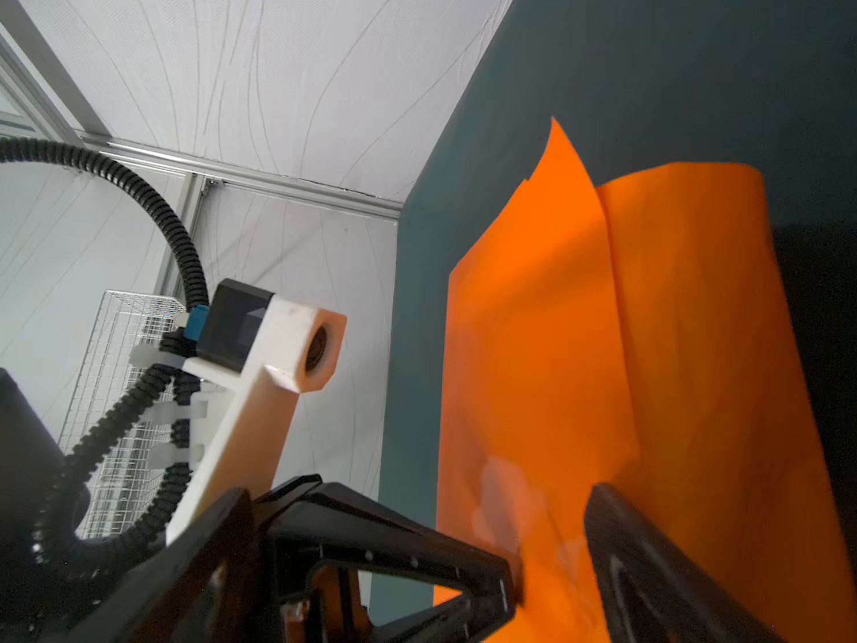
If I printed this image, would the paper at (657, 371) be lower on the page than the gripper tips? No.
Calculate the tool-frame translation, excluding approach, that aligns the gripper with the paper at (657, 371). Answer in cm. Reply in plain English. To center the paper at (657, 371) on the tool axis, the gripper moves 6.5 centimeters right and 2.5 centimeters up.
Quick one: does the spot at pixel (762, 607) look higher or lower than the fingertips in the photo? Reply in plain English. The spot at pixel (762, 607) is lower in the photo.
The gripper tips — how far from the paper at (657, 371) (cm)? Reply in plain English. The straight-line distance between the gripper tips and the paper is 7.2 centimeters.
